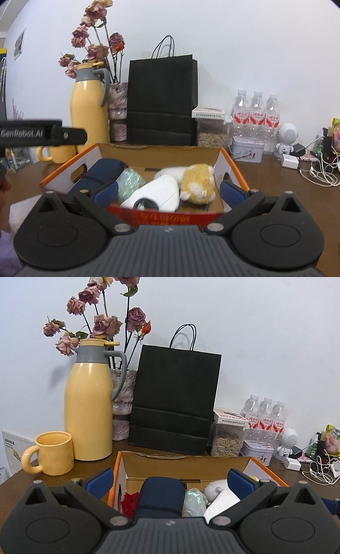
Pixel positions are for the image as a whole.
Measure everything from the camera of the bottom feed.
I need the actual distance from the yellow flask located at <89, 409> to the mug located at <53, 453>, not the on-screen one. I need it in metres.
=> 0.136
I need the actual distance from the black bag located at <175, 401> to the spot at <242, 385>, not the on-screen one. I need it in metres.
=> 0.275
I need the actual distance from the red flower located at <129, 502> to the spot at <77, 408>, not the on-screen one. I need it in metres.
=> 0.253
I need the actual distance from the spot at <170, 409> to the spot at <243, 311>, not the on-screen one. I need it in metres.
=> 0.477
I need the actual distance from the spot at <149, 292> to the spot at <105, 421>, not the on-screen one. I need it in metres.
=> 0.522
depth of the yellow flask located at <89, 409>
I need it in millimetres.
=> 389
